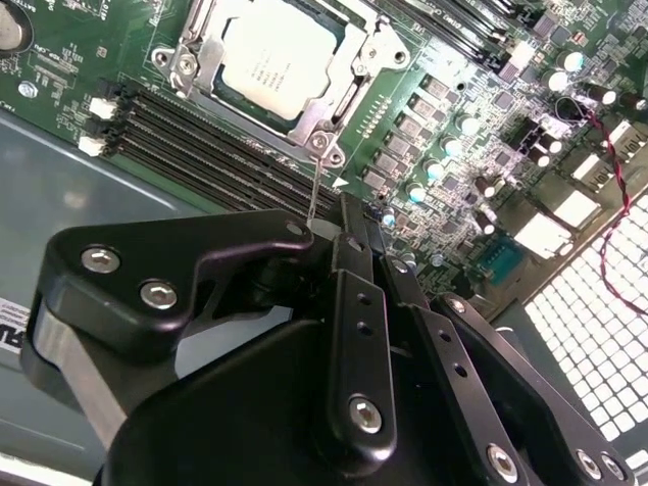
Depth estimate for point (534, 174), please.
208 mm
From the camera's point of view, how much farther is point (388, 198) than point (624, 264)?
51 mm
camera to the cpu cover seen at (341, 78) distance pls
182 mm
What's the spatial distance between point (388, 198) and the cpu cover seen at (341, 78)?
68 mm
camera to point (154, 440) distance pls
53 mm
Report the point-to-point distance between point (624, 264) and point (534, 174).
63 mm
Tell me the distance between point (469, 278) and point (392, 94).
112 mm
